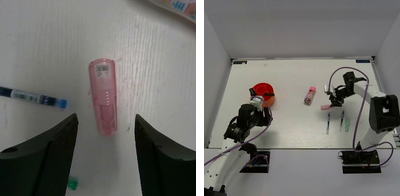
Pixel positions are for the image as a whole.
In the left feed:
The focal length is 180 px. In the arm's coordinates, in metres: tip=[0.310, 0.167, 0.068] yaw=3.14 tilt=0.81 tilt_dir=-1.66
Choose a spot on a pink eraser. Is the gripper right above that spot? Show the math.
Pink eraser: pixel (103, 97)
Going straight down, the gripper lands at: (103, 110)
Offset right in the image ≈ 0.001 m
Offset up in the image ≈ 0.015 m
Image right, in the arm's axes = (cos(yaw), sin(yaw)) = (cos(3.14), sin(3.14)) = (-1.000, 0.002)
Image up, in the arm's axes = (-sin(yaw), cos(yaw)) = (-0.002, -1.000)
Move = offset right · image right + offset up · image up = 0.001 · (-1.000, 0.002) + 0.015 · (-0.002, -1.000) = (-0.001, -0.015) m
Target = tip + move = (0.310, 0.167) + (-0.001, -0.015) = (0.309, 0.152) m
Length of the move = √((-0.001)² + (-0.015)²) = 0.015 m
Lined up (within 0.02 m)? 0.015 < 0.02, so yes
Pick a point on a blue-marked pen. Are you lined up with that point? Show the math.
Blue-marked pen: pixel (16, 93)
Going straight down, the gripper lands at: (103, 110)
Offset right in the image ≈ -0.092 m
Offset up in the image ≈ 0.018 m
Image right, in the arm's axes = (cos(yaw), sin(yaw)) = (cos(3.14), sin(3.14)) = (-1.000, 0.002)
Image up, in the arm's axes = (-sin(yaw), cos(yaw)) = (-0.002, -1.000)
Move = offset right · image right + offset up · image up = -0.092 · (-1.000, 0.002) + 0.018 · (-0.002, -1.000) = (0.092, -0.018) m
Target = tip + move = (0.310, 0.167) + (0.092, -0.018) = (0.402, 0.149) m
Length of the move = √(0.092² + (-0.018)²) = 0.094 m
Lined up (within 0.02 m)? 0.094 ≥ 0.02, so no
